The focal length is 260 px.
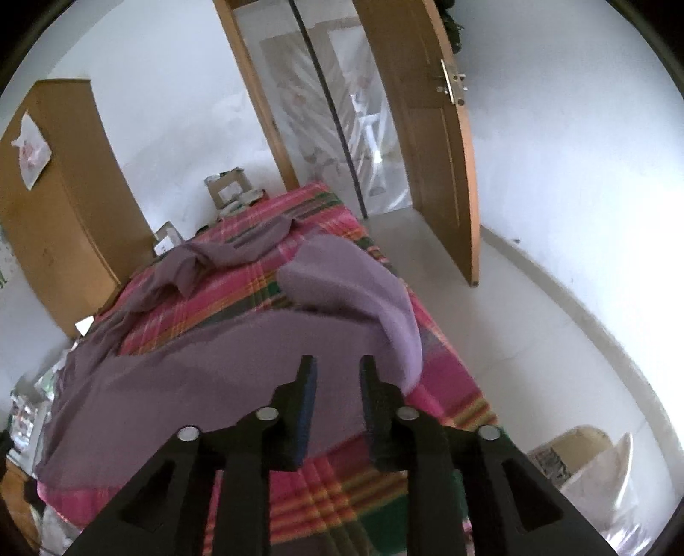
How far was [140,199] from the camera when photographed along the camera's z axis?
1270 millimetres

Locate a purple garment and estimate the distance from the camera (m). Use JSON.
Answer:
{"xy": [201, 363], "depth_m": 0.228}

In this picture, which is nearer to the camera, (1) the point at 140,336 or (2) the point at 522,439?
(1) the point at 140,336

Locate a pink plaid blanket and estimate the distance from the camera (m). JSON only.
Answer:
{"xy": [239, 295], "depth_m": 0.345}

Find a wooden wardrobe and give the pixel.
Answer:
(55, 205)

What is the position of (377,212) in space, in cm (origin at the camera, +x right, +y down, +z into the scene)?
(29.2, -64.2, 201.0)

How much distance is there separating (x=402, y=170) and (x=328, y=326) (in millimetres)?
1951

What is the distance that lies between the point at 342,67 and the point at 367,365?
1951 millimetres

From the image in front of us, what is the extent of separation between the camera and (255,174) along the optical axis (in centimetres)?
139.2

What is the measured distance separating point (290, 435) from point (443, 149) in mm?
1215

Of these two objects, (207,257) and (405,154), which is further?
(405,154)

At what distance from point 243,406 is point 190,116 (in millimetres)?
1633

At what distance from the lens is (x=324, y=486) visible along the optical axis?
5.43 inches

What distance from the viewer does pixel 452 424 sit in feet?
0.473

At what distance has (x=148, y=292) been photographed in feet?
1.301

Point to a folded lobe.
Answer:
(363,291)

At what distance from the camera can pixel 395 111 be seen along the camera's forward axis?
142.3 centimetres

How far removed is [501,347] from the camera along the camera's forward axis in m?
0.889

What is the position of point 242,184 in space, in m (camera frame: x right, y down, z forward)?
(-0.551, -0.611, 1.321)

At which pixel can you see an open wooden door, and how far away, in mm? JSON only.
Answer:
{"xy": [427, 128], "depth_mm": 1034}

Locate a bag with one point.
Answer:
[585, 453]

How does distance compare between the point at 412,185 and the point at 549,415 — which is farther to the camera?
the point at 412,185

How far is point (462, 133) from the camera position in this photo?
0.734 meters
